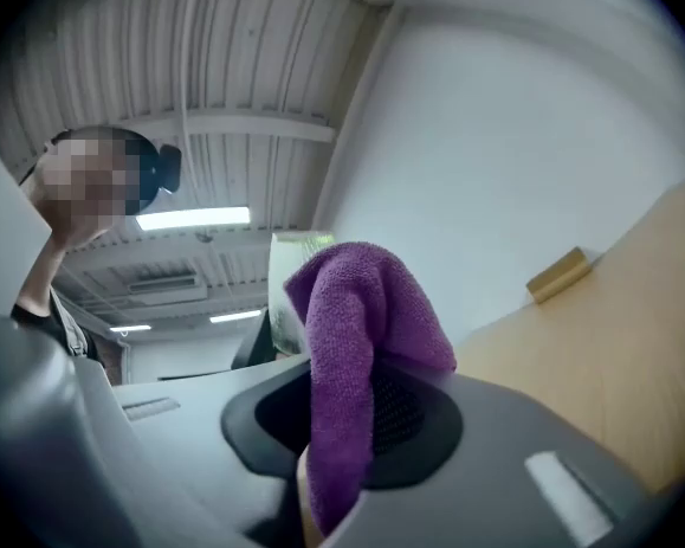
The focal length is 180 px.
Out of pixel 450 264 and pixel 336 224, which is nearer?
pixel 450 264

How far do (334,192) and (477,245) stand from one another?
145.9 centimetres

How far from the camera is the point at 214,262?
257.2cm

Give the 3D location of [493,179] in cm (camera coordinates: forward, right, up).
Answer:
(54.3, 62.4, 38.2)

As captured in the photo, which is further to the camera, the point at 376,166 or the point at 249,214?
the point at 249,214

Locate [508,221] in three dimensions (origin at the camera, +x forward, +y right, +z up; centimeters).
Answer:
(54.0, 66.1, 19.9)

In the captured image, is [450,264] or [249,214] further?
[249,214]

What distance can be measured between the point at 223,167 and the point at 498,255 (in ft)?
7.550

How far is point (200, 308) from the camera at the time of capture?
3246 mm

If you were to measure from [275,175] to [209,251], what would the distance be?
134.9cm

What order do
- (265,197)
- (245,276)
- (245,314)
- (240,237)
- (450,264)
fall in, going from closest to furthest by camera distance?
(450,264)
(265,197)
(240,237)
(245,276)
(245,314)

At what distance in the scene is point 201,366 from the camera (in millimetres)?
3033

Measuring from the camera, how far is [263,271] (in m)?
3.330

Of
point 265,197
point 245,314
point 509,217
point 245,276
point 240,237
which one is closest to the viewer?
point 509,217

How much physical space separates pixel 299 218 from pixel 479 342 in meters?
2.481

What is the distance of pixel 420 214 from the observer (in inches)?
36.64

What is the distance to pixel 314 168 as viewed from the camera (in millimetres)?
1852

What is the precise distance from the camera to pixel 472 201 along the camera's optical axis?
656 mm

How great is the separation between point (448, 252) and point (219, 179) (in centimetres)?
219.1

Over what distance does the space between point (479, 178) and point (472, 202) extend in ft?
0.377

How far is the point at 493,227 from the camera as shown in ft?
1.961

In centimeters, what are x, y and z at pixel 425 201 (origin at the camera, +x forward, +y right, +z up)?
(88.4, 45.6, 39.4)

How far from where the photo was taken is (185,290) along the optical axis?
8.344 feet
